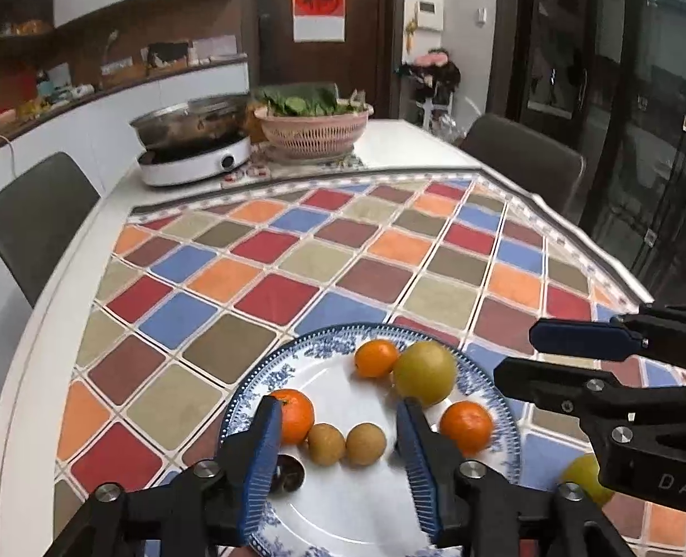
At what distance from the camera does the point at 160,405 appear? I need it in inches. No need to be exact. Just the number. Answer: 10
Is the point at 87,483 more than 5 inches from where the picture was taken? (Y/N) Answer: Y
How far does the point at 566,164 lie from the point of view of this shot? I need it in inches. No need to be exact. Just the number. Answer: 23
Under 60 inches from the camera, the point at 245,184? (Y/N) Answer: Y
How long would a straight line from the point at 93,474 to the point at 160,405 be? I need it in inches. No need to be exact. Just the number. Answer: 3
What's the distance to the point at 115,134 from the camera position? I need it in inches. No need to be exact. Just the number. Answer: 55
